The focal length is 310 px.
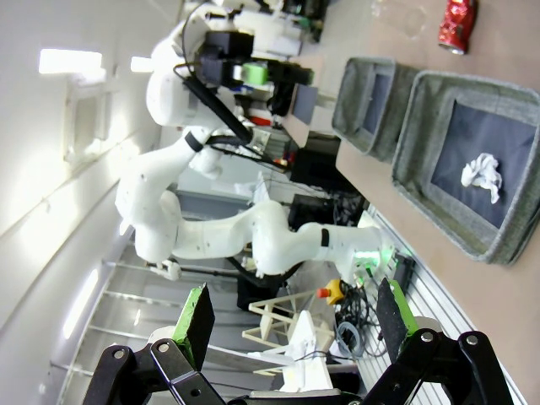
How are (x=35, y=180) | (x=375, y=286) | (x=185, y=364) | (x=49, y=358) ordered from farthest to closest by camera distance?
(x=49, y=358), (x=35, y=180), (x=375, y=286), (x=185, y=364)

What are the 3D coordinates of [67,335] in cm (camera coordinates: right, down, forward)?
(-202.6, 125.9, 246.8)

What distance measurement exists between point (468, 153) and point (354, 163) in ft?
1.504

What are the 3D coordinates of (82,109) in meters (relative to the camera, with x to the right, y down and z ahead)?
(-1.707, -0.929, 2.378)

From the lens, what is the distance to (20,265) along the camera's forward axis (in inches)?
65.78

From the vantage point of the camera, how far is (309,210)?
2.999 metres

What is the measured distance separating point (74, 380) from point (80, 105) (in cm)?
253.4

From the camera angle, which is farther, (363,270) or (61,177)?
(61,177)

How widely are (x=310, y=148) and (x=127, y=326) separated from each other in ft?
9.132

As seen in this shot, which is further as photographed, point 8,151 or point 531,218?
point 8,151

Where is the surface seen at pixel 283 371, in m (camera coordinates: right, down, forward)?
(0.064, 0.693, 1.208)

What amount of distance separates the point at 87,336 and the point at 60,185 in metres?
1.662

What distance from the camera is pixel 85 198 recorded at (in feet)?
9.091

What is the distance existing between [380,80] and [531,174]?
583 mm

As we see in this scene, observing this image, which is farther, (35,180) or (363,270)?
(35,180)

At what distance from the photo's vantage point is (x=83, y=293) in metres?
2.907

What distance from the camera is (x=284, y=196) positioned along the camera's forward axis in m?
3.180

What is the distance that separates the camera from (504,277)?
32.9 cm

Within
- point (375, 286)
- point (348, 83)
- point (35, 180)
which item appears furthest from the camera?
point (35, 180)

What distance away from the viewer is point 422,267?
721 millimetres

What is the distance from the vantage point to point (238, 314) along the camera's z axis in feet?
12.829

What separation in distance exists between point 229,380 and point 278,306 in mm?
1241

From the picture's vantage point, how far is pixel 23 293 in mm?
1701
